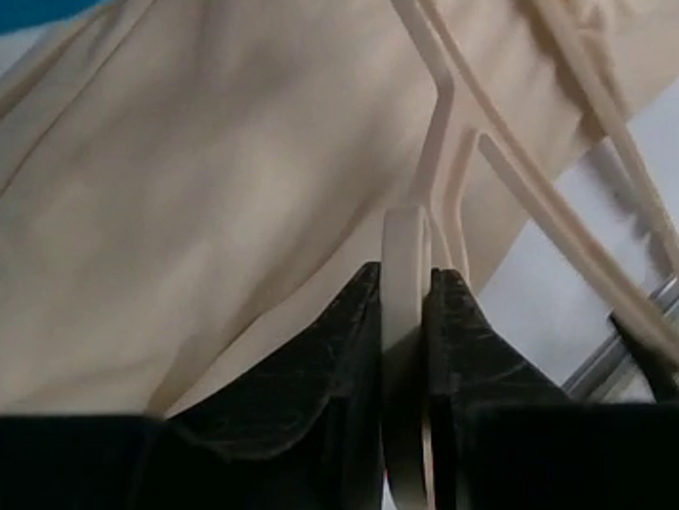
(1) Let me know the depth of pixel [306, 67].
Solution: around 285 millimeters
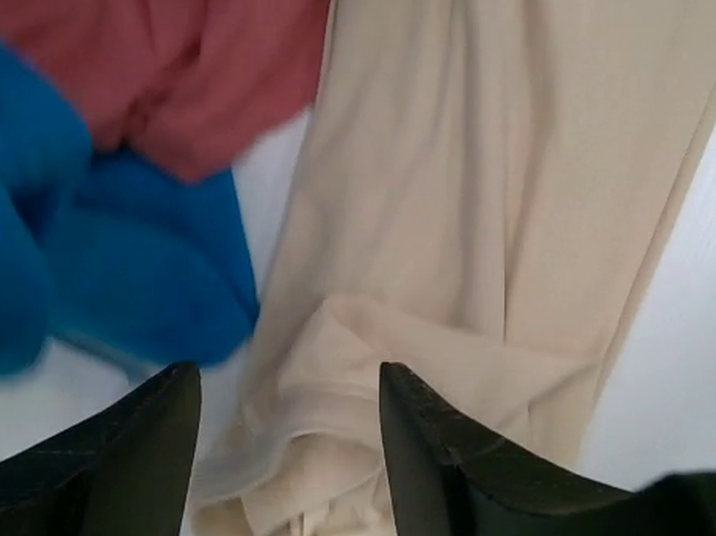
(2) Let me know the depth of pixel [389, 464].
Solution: around 130 millimeters
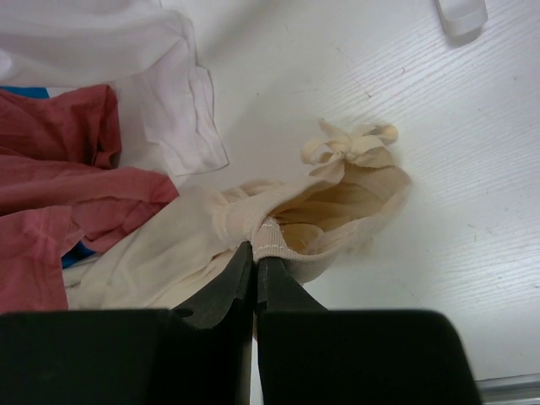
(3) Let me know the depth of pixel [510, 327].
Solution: around 313 millimeters
